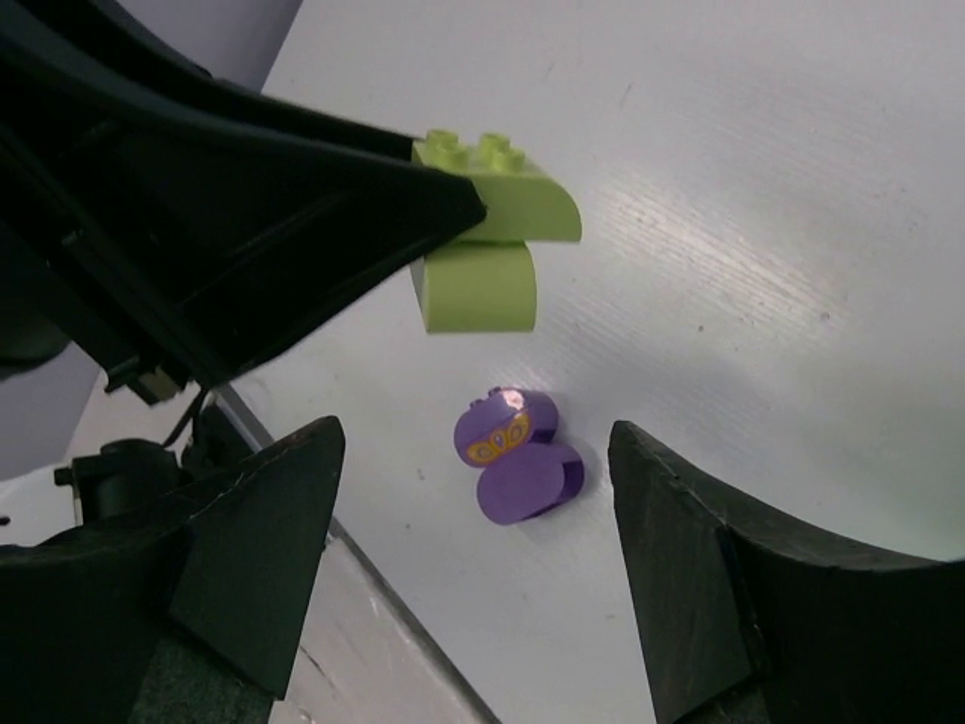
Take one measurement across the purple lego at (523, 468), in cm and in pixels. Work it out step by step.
Actual size ≈ 7.9 cm
Edges: (488, 395), (545, 512)
Apparent size = √((545 − 488)² + (512 − 395)²) = 130 px
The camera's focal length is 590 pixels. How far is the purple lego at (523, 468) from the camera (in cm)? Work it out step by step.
Depth = focal length × actual size ÷ apparent size = 590 × 7.9 ÷ 130 = 35.9 cm
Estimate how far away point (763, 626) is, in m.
0.061
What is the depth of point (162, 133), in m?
0.126
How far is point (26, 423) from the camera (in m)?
0.673
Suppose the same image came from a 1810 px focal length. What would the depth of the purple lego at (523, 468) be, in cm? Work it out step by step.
Depth = focal length × actual size ÷ apparent size = 1810 × 7.9 ÷ 130 = 110.0 cm
